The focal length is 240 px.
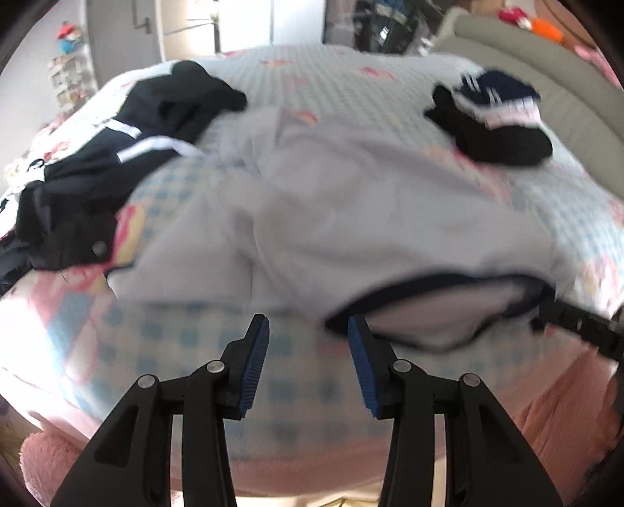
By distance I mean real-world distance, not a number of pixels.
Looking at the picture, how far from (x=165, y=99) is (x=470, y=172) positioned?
1.666 feet

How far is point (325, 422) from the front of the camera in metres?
0.122

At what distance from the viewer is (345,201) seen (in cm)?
17.5

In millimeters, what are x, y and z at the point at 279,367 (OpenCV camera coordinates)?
(-16, 66, 138)

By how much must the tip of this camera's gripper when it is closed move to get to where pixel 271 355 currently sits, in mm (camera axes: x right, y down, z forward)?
(-21, 25, 11)

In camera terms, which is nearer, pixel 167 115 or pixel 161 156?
pixel 161 156

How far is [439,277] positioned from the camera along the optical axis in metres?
0.132

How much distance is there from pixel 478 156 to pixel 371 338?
444 millimetres

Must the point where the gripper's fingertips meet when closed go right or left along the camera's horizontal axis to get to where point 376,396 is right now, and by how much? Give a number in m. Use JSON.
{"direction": "right", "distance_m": 0.023}

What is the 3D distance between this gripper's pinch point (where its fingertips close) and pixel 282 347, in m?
0.029

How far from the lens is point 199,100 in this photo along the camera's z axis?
0.311 m

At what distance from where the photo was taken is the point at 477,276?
0.137 m

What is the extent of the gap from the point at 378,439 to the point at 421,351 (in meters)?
0.070

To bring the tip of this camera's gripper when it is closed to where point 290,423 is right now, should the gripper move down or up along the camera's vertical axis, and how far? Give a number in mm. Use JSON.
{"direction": "down", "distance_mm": 63}

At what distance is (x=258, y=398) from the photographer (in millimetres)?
126

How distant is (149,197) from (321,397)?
0.785 ft

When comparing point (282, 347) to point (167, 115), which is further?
point (167, 115)

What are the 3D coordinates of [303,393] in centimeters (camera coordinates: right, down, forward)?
(-0.2, 8.1, 13.0)

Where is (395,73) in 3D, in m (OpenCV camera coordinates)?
(0.339, -0.704, 0.663)

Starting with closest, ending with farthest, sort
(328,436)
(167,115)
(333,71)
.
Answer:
(328,436), (167,115), (333,71)

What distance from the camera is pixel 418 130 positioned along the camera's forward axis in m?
0.368

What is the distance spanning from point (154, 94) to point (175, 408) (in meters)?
0.430

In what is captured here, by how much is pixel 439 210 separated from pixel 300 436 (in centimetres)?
20.5

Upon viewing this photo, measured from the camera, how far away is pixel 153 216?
7.56 inches

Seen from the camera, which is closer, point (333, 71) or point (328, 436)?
point (328, 436)

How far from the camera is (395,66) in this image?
71.8 centimetres

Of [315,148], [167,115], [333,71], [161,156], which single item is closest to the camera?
[315,148]
